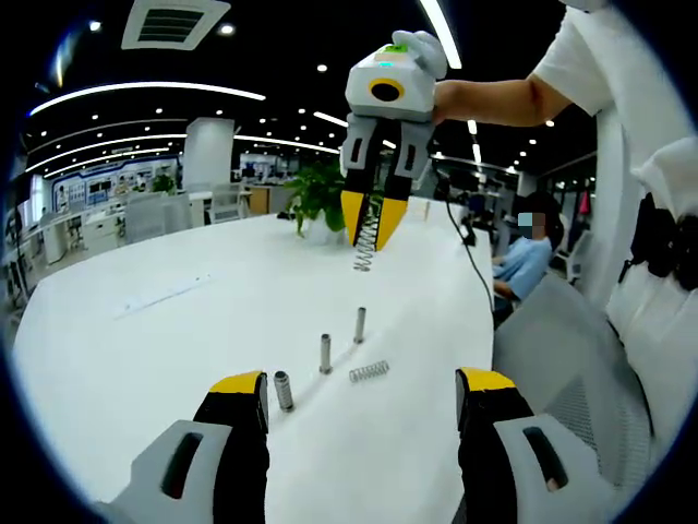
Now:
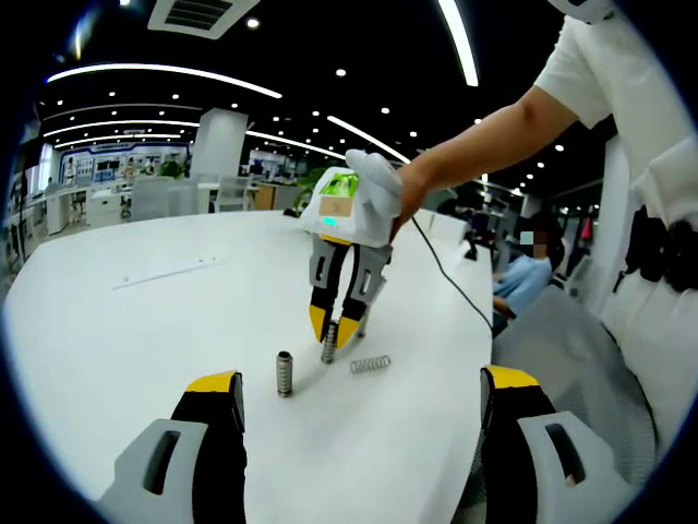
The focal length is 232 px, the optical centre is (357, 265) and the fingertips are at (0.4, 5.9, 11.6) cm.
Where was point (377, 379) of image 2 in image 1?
[377, 386]
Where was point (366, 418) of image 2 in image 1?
[367, 427]
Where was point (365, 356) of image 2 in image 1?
[364, 363]
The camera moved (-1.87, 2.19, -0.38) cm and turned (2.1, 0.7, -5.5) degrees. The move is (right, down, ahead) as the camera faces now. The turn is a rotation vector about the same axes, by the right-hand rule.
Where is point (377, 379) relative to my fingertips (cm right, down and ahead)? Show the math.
Match in image 1: (377, 386)
Lens distortion: too large to triangulate
Estimated depth ≈ 26.4 cm
Right of the camera ≈ 2.4 cm
Down from the camera ≈ 14.2 cm
From the fingertips = (right, down, depth) − fingertips = (2.4, 14.2, 26.4) − (0.4, 5.9, 11.6) = (2.0, 8.3, 14.8) cm
Is that point where the fingertips would close? no
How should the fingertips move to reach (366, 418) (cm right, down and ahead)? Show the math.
Match in image 1: (367, 427)
Lens distortion: too large to triangulate
Estimated depth ≈ 20.4 cm
Right of the camera ≈ 0.9 cm
Down from the camera ≈ 16.0 cm
From the fingertips = (right, down, depth) − fingertips = (0.9, 16.0, 20.4) − (0.4, 5.9, 11.6) = (0.5, 10.1, 8.8) cm
Is that point where the fingertips would close? no
